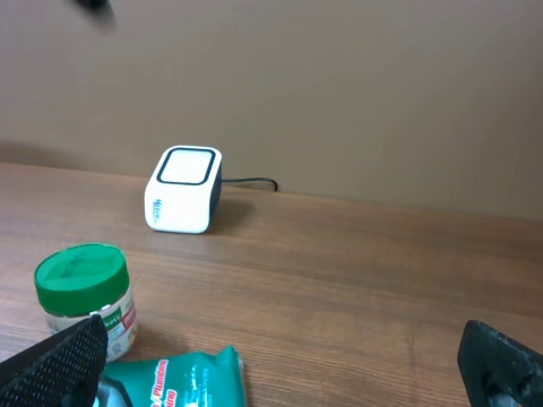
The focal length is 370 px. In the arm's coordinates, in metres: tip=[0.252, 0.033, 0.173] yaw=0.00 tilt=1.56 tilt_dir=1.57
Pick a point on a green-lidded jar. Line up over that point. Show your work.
Green-lidded jar: pixel (80, 276)
Where the gripper would land: below the picture
Offset right in the picture ≈ -0.146 m
Offset up in the picture ≈ 0.149 m
Picture right, in the arm's axes = (cos(yaw), sin(yaw)) = (cos(0.00), sin(0.00)) = (1.000, 0.000)
Picture up, in the arm's axes = (-sin(yaw), cos(yaw)) = (0.000, 1.000)
Move = offset right × picture right + offset up × picture up = -0.146 × (1.000, 0.000) + 0.149 × (0.000, 1.000) = (-0.146, 0.149) m
New position = tip + move = (0.252, 0.033) + (-0.146, 0.149) = (0.106, 0.182) m
Length of the move = √((-0.146)² + 0.149²) = 0.209 m
Lined up already (within 0.02 m)? 0.209 ≥ 0.02, so no
